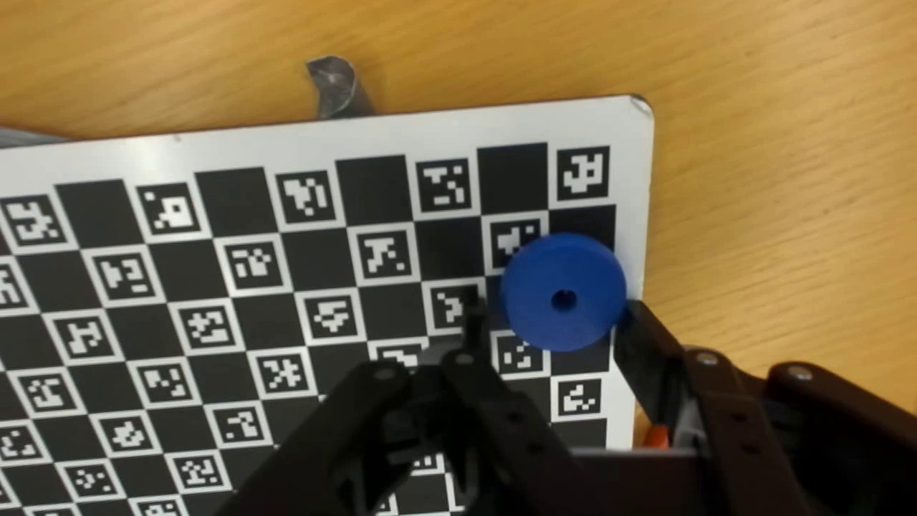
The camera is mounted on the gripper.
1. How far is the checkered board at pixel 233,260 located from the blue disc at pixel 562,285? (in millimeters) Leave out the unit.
99
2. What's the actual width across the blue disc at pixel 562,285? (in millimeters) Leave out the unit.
36
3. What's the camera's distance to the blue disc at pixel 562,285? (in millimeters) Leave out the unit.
154
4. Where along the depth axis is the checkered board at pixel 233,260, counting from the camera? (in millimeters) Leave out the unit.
159
